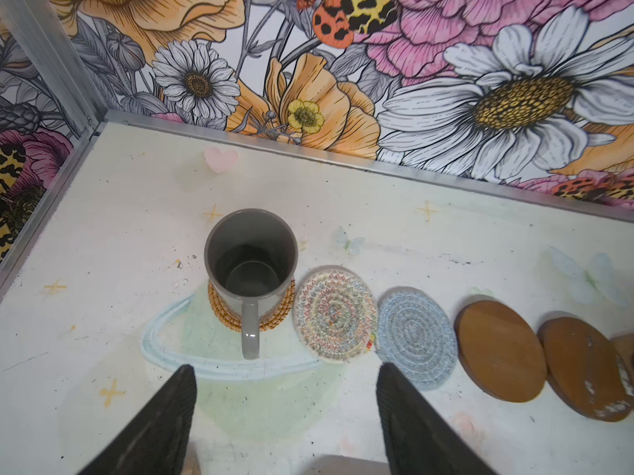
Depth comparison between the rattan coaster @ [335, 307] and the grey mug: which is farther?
the rattan coaster
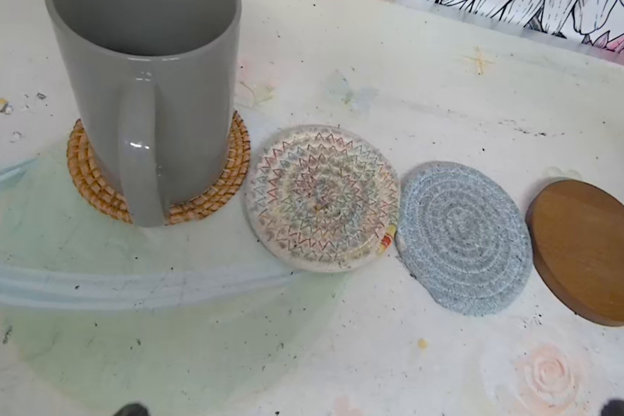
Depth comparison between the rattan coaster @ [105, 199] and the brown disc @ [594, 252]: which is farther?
the brown disc
